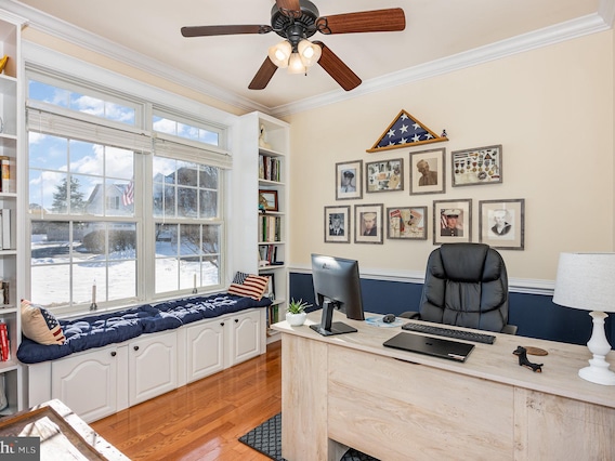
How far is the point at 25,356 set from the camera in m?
2.08

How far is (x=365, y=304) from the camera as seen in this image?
3561 millimetres

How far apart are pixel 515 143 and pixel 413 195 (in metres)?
0.91

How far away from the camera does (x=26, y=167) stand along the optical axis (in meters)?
2.47

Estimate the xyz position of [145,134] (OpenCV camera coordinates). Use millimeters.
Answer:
(-1414, -838, 3061)

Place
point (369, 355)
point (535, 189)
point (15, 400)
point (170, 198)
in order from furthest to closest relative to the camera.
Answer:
point (170, 198), point (535, 189), point (15, 400), point (369, 355)

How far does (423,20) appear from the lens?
8.02ft

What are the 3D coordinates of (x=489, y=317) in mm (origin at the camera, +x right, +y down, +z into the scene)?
(1156, 552, 2188)

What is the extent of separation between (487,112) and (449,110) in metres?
0.31

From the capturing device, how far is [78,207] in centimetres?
275

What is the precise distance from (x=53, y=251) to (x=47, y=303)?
0.39 meters

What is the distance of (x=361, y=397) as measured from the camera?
172cm

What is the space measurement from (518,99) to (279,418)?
301 centimetres

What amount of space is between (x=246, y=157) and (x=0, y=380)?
8.79ft

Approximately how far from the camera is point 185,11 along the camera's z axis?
2.38 m

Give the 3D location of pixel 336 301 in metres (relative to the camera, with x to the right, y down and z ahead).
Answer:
(0.16, 0.39, 1.90)

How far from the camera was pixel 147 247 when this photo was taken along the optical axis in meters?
3.12

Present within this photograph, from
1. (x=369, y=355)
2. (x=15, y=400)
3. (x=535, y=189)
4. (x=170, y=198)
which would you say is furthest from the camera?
(x=170, y=198)

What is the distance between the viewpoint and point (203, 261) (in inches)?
143

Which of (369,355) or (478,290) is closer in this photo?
(369,355)

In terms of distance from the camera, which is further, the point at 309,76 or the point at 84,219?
the point at 309,76

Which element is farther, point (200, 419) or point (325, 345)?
point (200, 419)

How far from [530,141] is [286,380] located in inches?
99.3
